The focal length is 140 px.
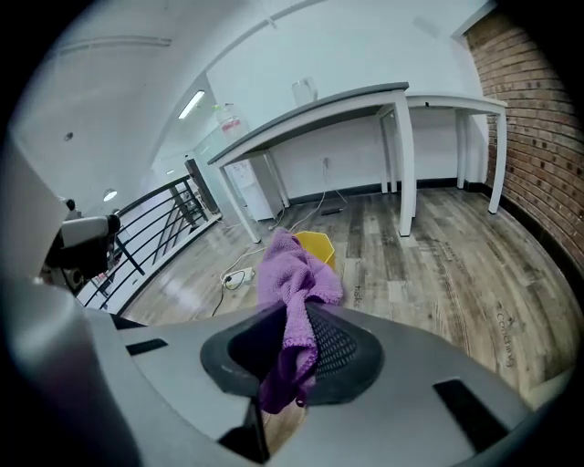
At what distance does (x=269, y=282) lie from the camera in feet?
0.396

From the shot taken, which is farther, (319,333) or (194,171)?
(194,171)

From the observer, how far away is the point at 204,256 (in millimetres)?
1347

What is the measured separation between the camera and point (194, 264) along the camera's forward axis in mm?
1284

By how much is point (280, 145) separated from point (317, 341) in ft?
5.205

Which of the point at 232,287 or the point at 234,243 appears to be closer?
the point at 232,287

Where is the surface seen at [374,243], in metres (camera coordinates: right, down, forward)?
(0.450, 0.050, 0.723)

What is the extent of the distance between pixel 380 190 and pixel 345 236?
2.598 ft

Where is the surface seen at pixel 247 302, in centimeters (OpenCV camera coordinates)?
(-25.6, 36.1, 67.6)

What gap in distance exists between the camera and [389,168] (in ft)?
3.499

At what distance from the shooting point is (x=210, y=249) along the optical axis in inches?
57.87

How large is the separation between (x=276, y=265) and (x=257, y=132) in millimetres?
761

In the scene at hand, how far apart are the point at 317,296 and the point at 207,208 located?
287.4cm

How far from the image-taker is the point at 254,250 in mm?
1118

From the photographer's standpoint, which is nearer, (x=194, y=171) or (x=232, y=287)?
(x=232, y=287)

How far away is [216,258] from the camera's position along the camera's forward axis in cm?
121.9

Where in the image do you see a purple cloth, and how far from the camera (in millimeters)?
[289, 274], 119 millimeters

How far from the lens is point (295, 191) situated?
1601 millimetres
